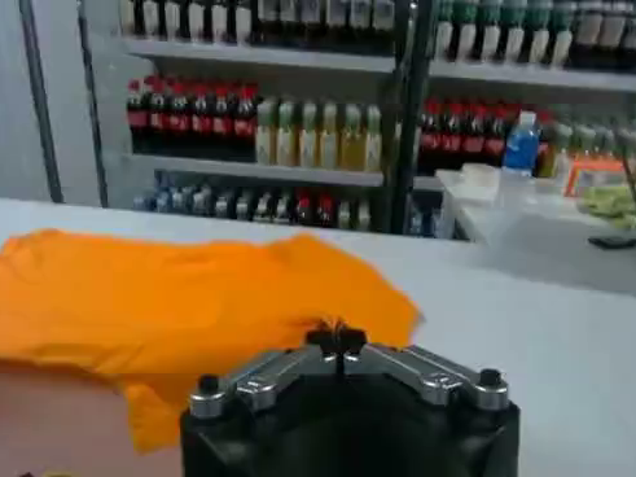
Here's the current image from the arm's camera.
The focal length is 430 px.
- distance camera to the surface at <36, 169>: 2.16 m
- the surface at <21, 144>/the surface at <56, 342> farther from lens: the surface at <21, 144>
- less depth (the surface at <285, 262> vs the surface at <372, 56>): the surface at <285, 262>
- the surface at <593, 103> or the surface at <591, 327> farther away: the surface at <593, 103>
- the surface at <593, 103> / the surface at <285, 262> distance: 1.57 m
- Distance (the surface at <56, 342>, the surface at <591, 327>): 0.58 m
